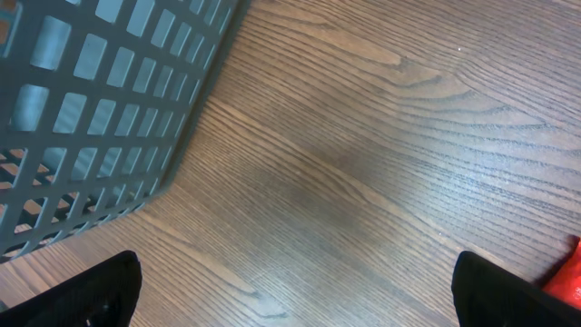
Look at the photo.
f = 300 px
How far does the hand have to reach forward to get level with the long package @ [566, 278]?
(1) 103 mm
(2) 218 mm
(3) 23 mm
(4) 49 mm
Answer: (1) 103 mm
